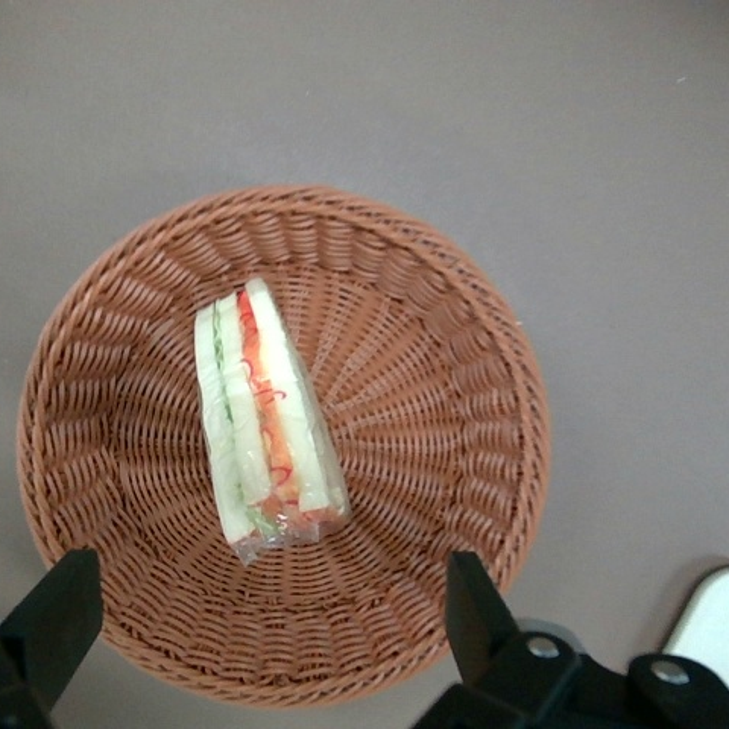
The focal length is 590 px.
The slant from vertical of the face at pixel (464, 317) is 22°.
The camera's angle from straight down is 7°.
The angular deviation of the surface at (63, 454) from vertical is 27°.
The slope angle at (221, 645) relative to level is 55°.
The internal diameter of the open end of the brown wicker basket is 273 millimetres.
